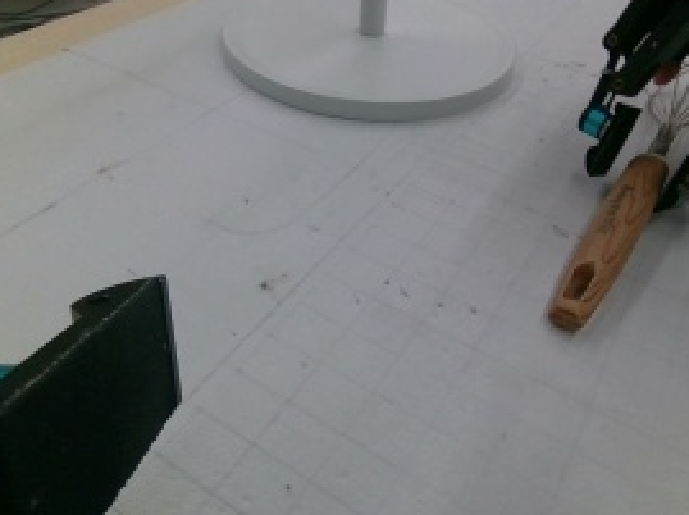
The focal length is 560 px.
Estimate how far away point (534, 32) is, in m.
0.458
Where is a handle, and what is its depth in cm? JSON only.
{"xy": [626, 211], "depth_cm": 26.2}
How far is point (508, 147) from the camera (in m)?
0.332
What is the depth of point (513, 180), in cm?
30.9
